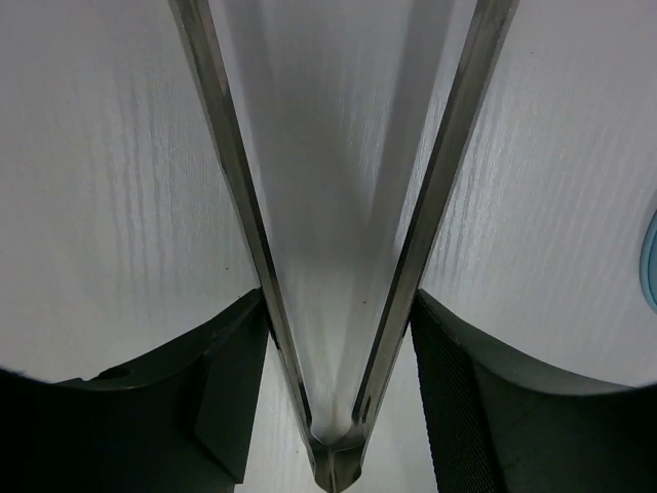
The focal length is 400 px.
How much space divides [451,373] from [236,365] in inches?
2.16

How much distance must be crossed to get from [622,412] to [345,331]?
12.6 centimetres

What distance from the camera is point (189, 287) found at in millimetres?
147

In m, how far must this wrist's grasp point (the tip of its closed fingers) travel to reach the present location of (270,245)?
0.03

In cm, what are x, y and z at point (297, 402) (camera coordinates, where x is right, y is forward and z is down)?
(-1.6, 17.9, 6.9)

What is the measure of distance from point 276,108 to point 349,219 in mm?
44

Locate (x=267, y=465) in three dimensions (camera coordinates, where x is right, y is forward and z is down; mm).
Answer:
(-33, 200, 110)

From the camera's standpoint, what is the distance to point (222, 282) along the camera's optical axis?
0.15 m

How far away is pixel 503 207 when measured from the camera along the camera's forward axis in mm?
143

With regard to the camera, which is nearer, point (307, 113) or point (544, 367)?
point (544, 367)

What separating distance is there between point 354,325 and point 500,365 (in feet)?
0.28

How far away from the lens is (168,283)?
0.479ft

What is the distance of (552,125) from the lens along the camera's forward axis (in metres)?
0.13

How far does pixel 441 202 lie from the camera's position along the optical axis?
0.456ft

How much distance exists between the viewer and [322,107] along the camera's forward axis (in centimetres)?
12.2

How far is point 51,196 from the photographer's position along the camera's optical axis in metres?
0.13

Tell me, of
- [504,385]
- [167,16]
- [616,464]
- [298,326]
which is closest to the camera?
[616,464]

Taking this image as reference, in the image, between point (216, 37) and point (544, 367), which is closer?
point (544, 367)

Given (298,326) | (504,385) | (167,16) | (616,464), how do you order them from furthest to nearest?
(298,326) > (167,16) > (504,385) > (616,464)

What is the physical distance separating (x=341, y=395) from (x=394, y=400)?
2.6cm

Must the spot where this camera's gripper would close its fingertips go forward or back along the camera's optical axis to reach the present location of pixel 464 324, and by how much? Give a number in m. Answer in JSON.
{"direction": "back", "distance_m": 0.041}

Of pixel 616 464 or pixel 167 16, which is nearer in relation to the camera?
pixel 616 464

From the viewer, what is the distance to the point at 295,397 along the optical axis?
0.18 m

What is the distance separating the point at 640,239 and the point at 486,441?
0.13 meters

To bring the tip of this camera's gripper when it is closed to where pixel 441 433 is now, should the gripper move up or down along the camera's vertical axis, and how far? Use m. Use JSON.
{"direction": "down", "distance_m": 0.029}

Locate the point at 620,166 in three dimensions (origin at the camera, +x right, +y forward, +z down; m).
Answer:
(0.101, 0.140, -0.028)

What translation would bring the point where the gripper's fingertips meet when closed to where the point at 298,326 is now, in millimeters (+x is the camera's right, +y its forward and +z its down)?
(-15, 11, 12)
